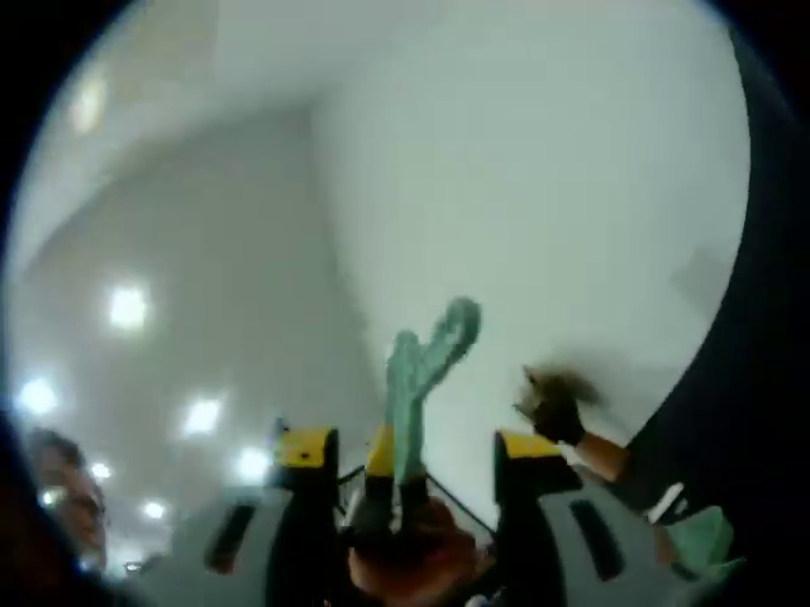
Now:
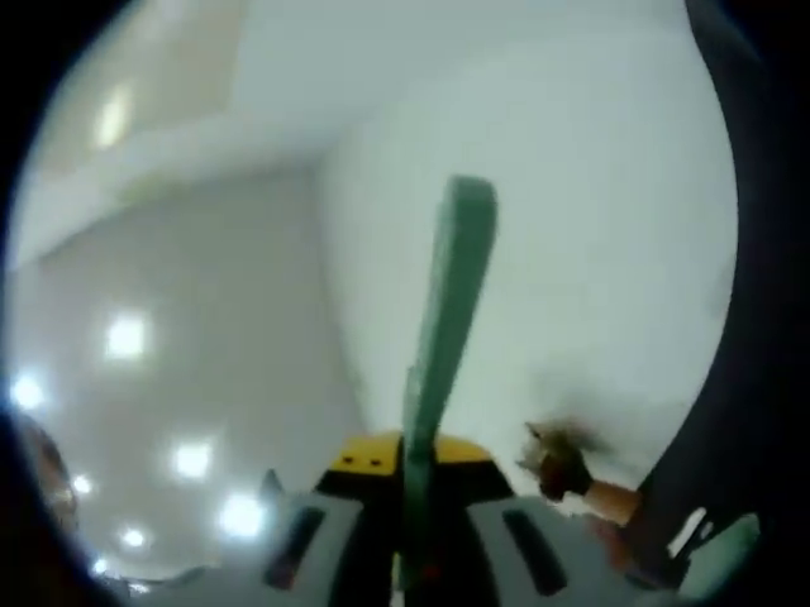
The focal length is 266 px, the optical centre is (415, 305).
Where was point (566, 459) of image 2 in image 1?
[560, 407]
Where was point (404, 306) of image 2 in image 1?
[405, 247]
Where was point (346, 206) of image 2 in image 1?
[343, 149]
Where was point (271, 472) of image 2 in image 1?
[279, 419]
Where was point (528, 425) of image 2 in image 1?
[525, 369]
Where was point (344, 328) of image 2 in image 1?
[345, 269]
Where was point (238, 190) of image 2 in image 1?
[231, 141]
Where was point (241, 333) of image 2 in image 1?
[241, 282]
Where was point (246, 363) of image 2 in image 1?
[248, 312]
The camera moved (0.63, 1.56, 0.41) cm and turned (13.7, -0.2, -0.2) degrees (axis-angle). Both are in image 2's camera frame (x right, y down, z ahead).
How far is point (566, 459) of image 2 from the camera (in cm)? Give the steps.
In image 1: (560, 407)
Lens distortion: too large to triangulate
Estimated depth ~ 44.5 cm
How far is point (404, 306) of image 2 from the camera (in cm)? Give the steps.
In image 1: (405, 247)
Lens distortion: small
With the camera's turn undone = (405, 247) rotated by (-13.7, 0.2, 0.2) degrees = (406, 311)
Disparity in y = 311 - 306 = 5 px, too small to triangulate
Estimated depth ~ 96.8 cm
